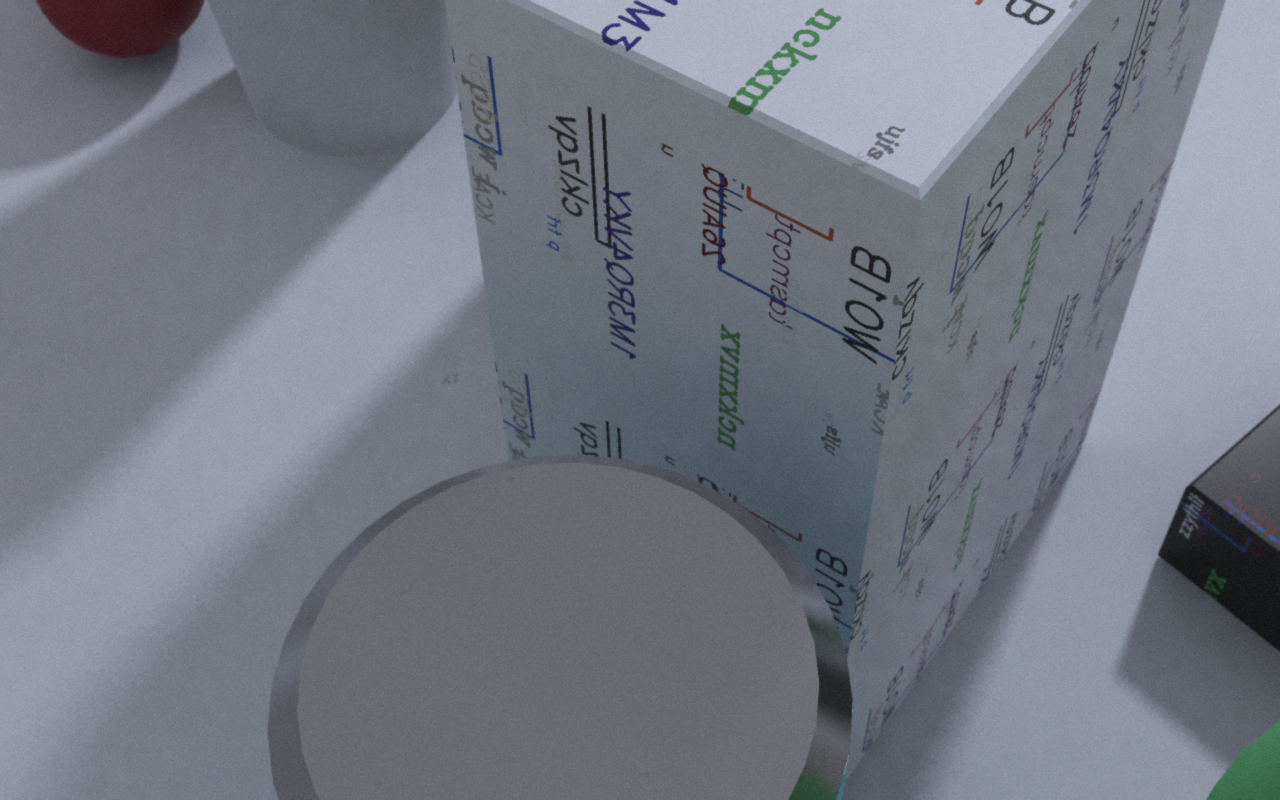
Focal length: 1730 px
Q: Give me the depth of point (1106, 91). In centimeters, please. Return JSON.
A: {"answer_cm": 23.0}
Q: farther from camera: point (1186, 110) or point (814, 603)? Return JSON.
A: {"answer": "point (1186, 110)"}
Q: In terms of depth, which comes first from the camera: point (647, 601) or point (699, 470)? Return JSON.
A: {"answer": "point (647, 601)"}
Q: Checking: how far is point (408, 673) from my camera right now? In centimeters, please. Return JSON.
A: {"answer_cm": 19.4}
Q: Please compute the straight-line distance between point (814, 603) and point (647, 601). In centimeters, please. Return JSON.
A: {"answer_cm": 1.9}
Q: What is the direct line distance between point (1027, 39) and point (1186, 110)? In centimeters, please. Return JSON.
A: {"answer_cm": 9.6}
Q: What is the distance between the camera and point (1027, 39)? In centimeters, please. Return JSON.
A: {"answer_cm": 19.8}
Q: What is the direct line distance between point (1106, 91) and point (408, 673)? In centimeters, please. Return JSON.
A: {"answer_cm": 11.9}
